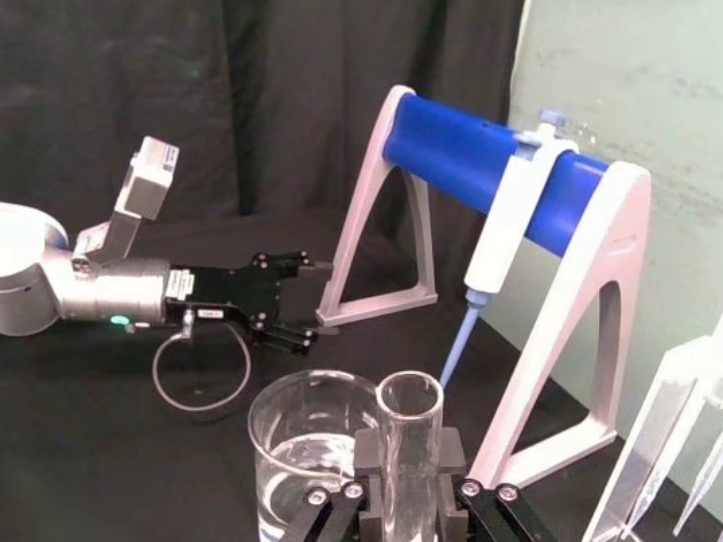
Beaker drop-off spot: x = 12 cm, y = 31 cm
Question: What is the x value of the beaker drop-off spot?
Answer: 12 cm

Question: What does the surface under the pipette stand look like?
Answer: A dark, black surface

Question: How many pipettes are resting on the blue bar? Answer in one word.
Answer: One

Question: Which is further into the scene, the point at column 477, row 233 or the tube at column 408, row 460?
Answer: The point at column 477, row 233

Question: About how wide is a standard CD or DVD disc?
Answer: About 12 centimetres

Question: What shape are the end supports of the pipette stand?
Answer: They are shaped like a narrow letter A with an open middle.

